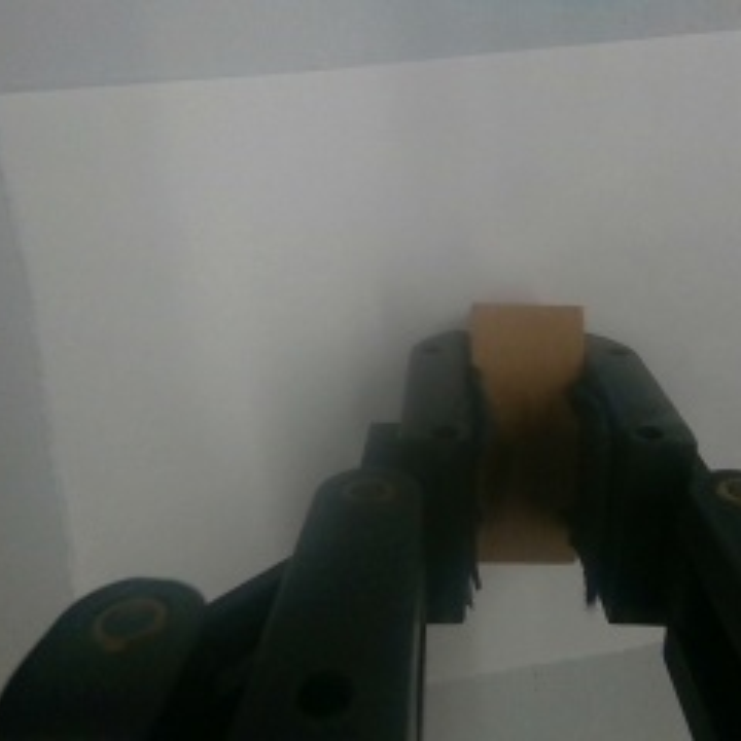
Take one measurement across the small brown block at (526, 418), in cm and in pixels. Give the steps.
Actual size ≈ 3.4 cm
Endpoints: (526, 307), (526, 560)
Size in the image = 560 - 307 = 253 px
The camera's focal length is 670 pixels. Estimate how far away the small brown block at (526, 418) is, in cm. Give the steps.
Distance from the camera = focal length * actual size / size in the image = 670 * 3.4 / 253 = 9.0 cm
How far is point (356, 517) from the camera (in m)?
0.068
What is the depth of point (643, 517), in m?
0.075
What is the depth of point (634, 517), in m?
0.075
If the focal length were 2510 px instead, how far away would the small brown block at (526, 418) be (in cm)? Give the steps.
Distance from the camera = focal length * actual size / size in the image = 2510 * 3.4 / 253 = 33.7 cm
